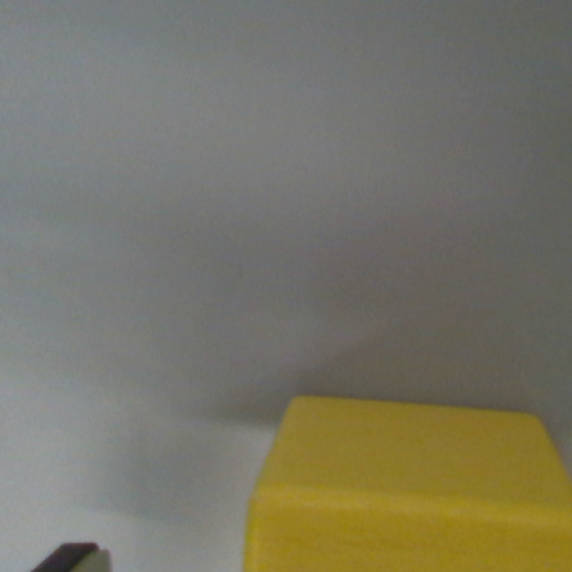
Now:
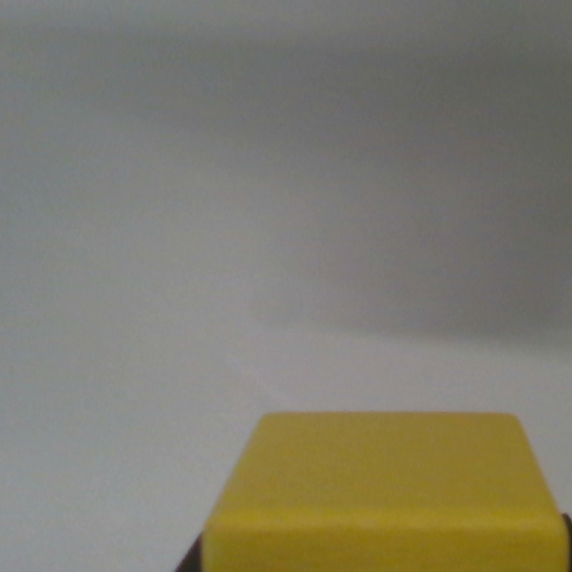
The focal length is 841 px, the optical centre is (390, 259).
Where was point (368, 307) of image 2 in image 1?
[346, 275]
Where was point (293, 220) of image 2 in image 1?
[231, 139]
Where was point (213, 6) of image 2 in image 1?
out of view
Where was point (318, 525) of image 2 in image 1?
moved
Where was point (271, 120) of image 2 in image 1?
out of view
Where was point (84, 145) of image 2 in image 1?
out of view
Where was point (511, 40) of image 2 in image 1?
out of view
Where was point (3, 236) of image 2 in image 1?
out of view
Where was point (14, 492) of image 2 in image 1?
out of view
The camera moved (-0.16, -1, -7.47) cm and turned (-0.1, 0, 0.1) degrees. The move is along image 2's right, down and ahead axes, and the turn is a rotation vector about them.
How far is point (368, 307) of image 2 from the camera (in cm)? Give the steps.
In image 1: (346, 275)
Lens distortion: small
Corrected for the turn = (346, 275) rotated by (0.1, 0, -0.1) degrees = (346, 274)
Disparity in y = 274 - 307 = -33 px
Pixels from centre = 274 - 259 = 15 px
Depth = (focal length · move down - pixels from centre · move ahead) / disparity = (841 · (-1) - 15 · (-7.47)) / (-33) = (-841 - (-112.05)) / (-33) = -728.95 / (-33) = 22.1 cm
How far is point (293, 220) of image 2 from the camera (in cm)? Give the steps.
In image 1: (231, 139)
Lens distortion: small
Corrected for the turn = (231, 139) rotated by (0.1, 0, -0.1) degrees = (231, 138)
Disparity in y = 138 - 220 = -82 px
Pixels from centre = 138 - 259 = -121 px
Depth = (focal length · move down - pixels from centre · move ahead) / disparity = (841 · (-1) - (-121) · (-7.47)) / (-82) = (-841 - 903.87) / (-82) = -1744.87 / (-82) = 21.3 cm
